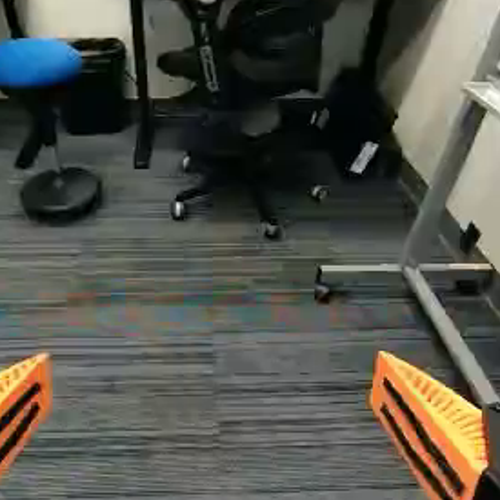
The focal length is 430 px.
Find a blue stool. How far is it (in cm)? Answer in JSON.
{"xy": [31, 71], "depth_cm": 128.9}
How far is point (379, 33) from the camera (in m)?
2.035
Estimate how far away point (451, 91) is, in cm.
157.8
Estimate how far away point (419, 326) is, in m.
1.303
